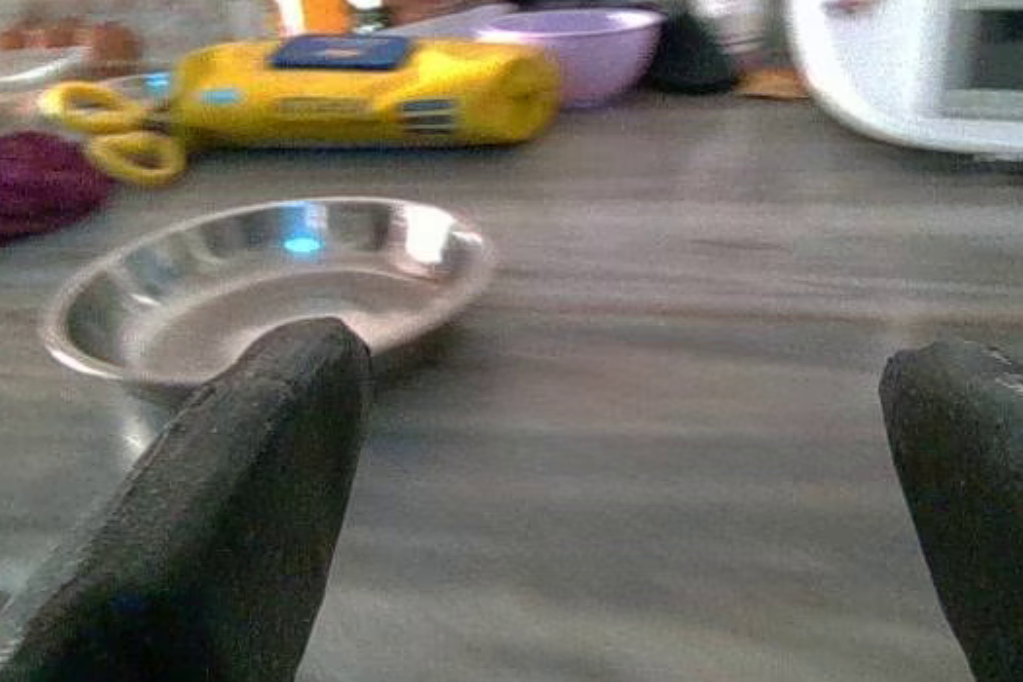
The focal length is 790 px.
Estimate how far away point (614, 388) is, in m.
0.271
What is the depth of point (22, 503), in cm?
23.4
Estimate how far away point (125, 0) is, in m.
0.867
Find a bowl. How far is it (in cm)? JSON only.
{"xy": [250, 285], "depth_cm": 33.0}
